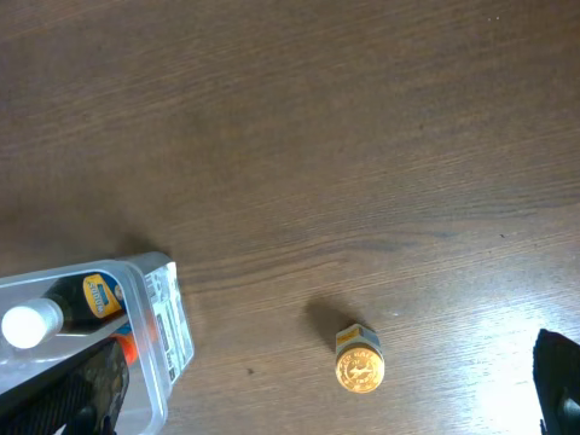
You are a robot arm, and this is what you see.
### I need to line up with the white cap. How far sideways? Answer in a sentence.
Centering the tool tip on the white cap calls for a sideways translation of 18.8 centimeters to the left.

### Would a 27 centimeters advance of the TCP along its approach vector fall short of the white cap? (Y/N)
N

